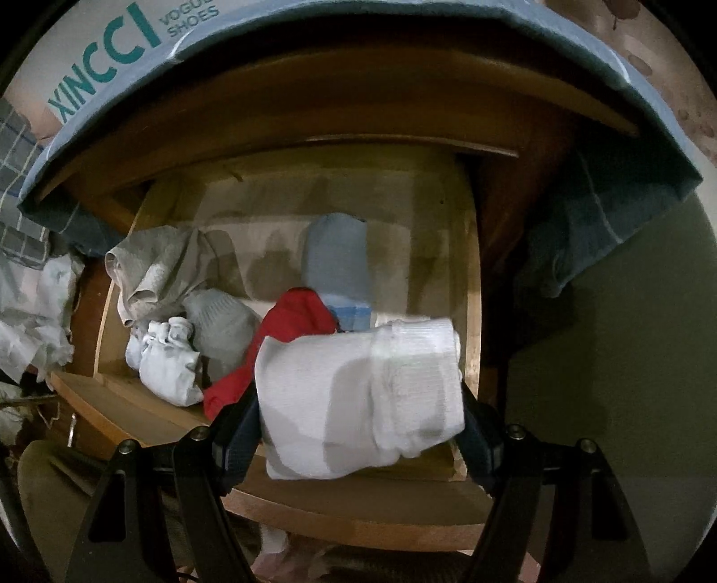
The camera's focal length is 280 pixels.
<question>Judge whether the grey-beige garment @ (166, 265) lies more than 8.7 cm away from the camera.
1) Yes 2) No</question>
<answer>1</answer>
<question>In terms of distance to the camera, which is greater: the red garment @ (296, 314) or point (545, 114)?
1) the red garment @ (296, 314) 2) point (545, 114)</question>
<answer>1</answer>
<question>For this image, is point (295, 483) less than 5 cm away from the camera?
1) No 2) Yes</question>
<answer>1</answer>
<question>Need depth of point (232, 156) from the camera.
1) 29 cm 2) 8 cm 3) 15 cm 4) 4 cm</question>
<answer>3</answer>
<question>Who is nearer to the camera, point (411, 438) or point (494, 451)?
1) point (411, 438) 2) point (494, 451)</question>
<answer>2</answer>
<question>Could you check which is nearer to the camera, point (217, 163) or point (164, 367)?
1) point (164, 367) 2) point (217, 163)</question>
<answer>1</answer>
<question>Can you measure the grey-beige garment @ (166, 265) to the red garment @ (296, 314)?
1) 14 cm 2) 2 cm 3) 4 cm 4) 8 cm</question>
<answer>1</answer>
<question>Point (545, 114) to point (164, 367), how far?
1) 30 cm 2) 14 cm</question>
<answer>1</answer>
